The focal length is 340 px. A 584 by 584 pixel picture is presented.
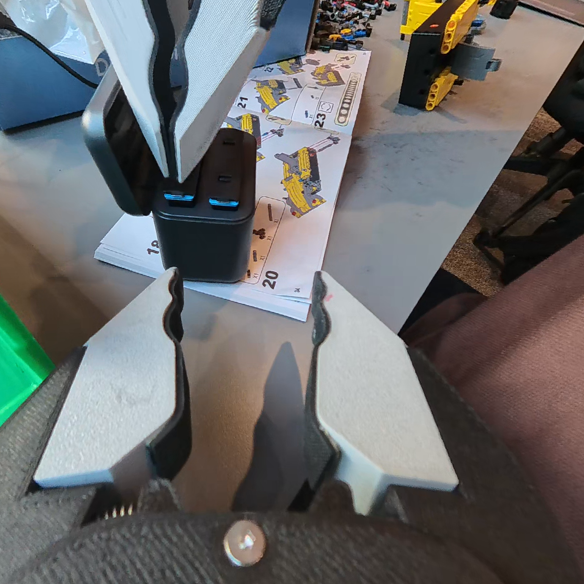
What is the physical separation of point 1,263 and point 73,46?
15.0 centimetres

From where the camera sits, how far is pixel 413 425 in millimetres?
74

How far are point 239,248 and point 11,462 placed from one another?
0.412 feet

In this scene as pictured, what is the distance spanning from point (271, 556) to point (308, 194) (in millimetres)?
224

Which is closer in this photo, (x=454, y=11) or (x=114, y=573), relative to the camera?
(x=114, y=573)

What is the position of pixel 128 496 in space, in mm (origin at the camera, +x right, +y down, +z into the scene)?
(-32, 39, 61)

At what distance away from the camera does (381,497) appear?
6.4 cm

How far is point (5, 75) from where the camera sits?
211 millimetres

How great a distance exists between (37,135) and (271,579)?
0.316 m

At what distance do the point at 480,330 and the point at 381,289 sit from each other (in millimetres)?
56

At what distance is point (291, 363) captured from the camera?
17.3 centimetres

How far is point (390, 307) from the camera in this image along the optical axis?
0.674ft

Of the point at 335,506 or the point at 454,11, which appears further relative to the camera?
the point at 454,11

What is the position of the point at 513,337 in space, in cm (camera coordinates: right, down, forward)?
(10.8, 2.3, 18.3)

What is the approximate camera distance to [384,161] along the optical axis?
29.4 centimetres

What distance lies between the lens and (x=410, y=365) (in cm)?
9.0

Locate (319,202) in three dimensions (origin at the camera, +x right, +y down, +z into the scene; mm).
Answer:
(18, -62, 243)

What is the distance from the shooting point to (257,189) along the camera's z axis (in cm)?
24.0

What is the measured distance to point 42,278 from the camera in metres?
0.172

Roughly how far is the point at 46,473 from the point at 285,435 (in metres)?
0.109
